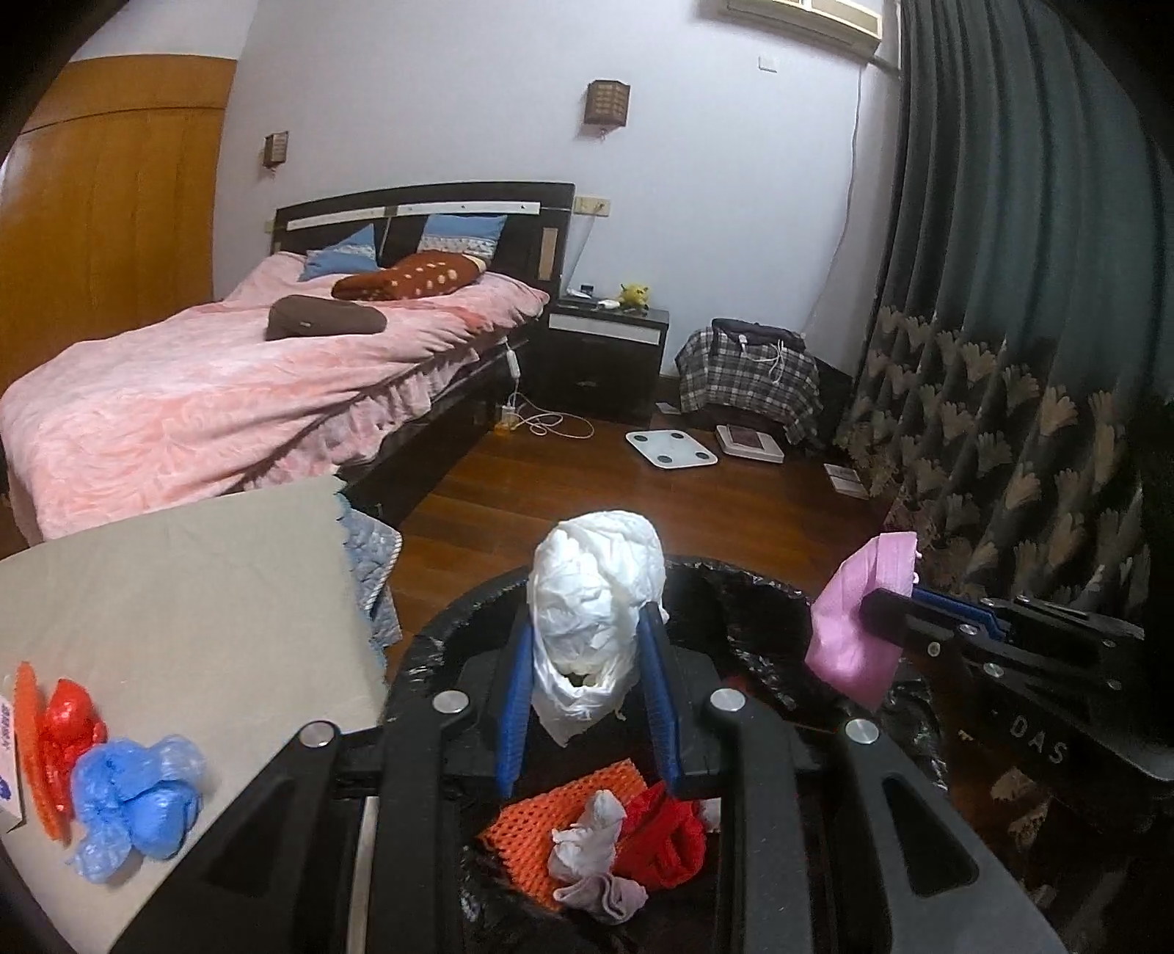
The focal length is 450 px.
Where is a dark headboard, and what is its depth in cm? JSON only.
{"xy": [532, 246], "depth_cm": 183.1}
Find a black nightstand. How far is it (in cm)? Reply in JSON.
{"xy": [596, 359], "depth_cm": 175.7}
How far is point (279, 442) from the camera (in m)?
0.642
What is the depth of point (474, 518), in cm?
121.2
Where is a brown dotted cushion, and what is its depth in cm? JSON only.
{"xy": [425, 273], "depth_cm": 143.5}
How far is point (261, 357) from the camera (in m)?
0.682
